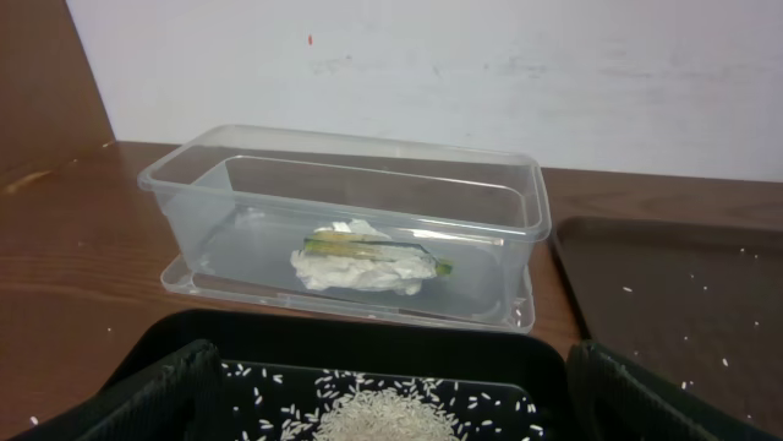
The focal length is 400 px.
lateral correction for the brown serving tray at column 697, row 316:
right
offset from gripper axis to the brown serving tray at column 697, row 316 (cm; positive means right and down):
[25.7, 14.6]
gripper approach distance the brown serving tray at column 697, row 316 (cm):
19.3
